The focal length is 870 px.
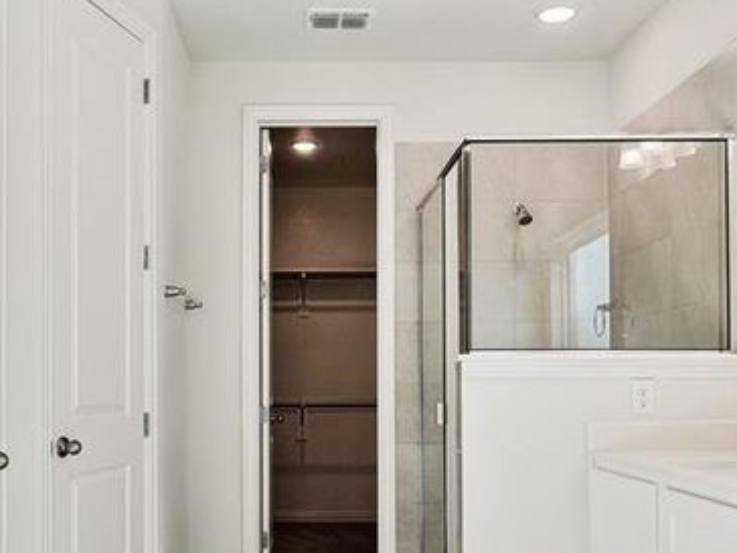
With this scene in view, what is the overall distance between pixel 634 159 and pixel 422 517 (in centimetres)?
186

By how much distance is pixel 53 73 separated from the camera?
269 centimetres

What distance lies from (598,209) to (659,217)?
211mm

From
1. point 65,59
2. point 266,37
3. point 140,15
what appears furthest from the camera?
point 266,37

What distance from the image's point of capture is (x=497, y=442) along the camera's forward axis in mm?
2925

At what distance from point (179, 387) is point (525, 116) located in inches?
83.1

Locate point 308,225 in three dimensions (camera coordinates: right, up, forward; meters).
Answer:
(-0.46, 0.36, 6.47)

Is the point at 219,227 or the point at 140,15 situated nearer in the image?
the point at 140,15

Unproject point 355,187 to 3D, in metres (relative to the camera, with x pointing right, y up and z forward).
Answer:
(-0.12, 0.64, 6.56)

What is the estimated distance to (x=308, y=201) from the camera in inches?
256

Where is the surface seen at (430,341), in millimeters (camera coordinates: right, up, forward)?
(258, -290, 3812)

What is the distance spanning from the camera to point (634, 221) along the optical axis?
126 inches

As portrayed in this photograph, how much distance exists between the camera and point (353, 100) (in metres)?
4.30

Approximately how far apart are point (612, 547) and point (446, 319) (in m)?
1.09

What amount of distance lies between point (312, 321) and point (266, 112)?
8.60ft

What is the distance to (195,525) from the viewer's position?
3.99 meters

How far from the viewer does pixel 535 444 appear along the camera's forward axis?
294cm

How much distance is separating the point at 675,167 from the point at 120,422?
7.05ft

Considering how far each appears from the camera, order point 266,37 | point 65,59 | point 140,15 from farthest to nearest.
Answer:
point 266,37
point 140,15
point 65,59

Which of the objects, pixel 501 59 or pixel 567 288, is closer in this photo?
pixel 567 288

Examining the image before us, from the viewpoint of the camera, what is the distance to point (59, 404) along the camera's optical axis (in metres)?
2.58

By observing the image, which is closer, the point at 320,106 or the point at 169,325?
the point at 169,325

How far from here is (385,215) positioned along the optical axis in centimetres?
419
